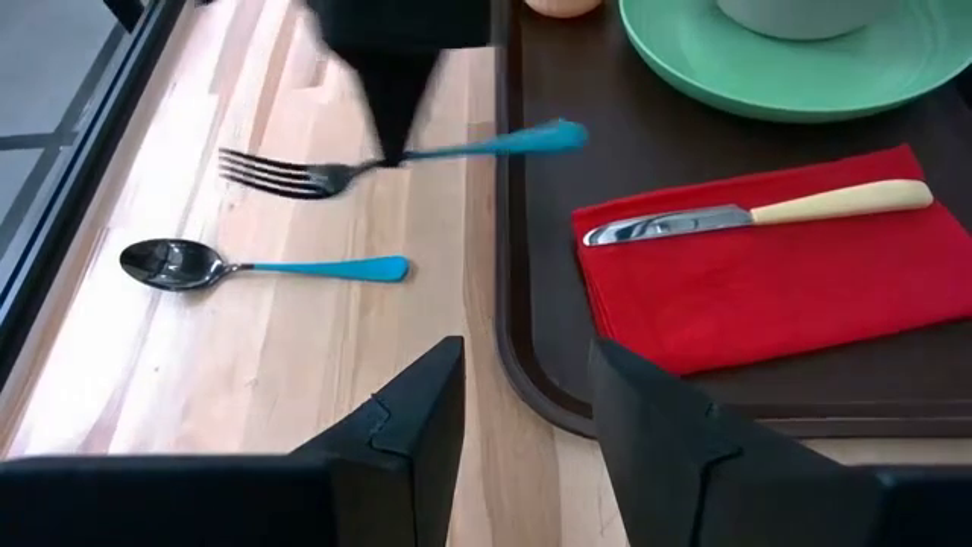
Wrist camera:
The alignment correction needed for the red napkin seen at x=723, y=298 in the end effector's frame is 0.127 metres to the right and 0.054 metres down.
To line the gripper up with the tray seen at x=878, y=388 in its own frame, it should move 0.200 metres to the right and 0.090 metres down.
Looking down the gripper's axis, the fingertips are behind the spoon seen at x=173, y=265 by 0.224 metres.
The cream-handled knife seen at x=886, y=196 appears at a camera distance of 0.302 metres.
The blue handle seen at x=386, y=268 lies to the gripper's left.
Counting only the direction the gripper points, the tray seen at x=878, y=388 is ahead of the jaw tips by 0.131 metres.
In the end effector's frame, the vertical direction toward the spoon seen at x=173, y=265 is down.
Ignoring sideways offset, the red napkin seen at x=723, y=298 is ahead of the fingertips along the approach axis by 0.171 metres.
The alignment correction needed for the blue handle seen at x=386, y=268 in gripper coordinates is 0.081 metres to the left and 0.052 metres down.
